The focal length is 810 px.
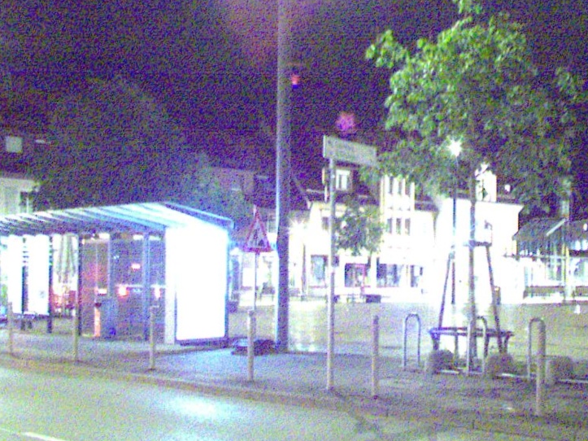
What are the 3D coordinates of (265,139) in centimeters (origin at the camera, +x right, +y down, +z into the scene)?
(-200, -550, 5752)

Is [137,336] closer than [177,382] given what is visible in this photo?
No

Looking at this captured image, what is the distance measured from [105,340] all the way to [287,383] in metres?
7.61

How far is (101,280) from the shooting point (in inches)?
712

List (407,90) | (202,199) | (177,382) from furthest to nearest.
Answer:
(202,199)
(407,90)
(177,382)

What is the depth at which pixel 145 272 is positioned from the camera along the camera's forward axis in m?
16.9

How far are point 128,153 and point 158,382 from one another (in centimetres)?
2234

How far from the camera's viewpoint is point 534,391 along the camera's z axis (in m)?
9.35

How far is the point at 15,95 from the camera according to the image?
46148mm

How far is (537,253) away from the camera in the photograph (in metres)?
46.7

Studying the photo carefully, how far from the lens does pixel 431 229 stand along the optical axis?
6091cm

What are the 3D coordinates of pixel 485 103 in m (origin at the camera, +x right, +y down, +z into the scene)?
(2.88, -1.70, 12.35)

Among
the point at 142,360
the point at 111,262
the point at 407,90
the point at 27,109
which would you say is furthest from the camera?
the point at 27,109

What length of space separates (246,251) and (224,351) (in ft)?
6.96

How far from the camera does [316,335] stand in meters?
18.9

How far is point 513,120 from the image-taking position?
1294 centimetres

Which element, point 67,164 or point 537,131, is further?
point 67,164

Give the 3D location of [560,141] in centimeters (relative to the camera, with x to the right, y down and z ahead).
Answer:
(366, -104, 1120)

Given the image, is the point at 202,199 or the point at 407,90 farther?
the point at 202,199

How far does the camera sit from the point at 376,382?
10500 mm

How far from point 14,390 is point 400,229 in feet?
162

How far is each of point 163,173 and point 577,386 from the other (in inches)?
966

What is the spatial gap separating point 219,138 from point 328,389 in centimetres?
4569
